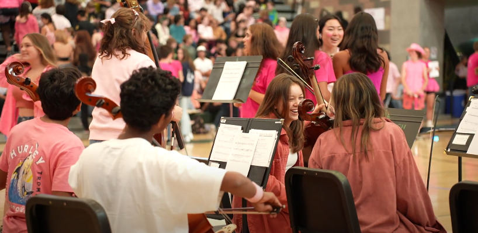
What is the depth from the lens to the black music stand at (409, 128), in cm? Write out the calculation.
Edges: (409, 109), (409, 148)
True size across the line of sight ≈ 24.8 cm
Size in pixels = 148 - 109 = 39 px
Focal length ≈ 600 px
Depth = focal length · true size / size in pixels = 600 · 24.8 / 39 = 381.5 cm
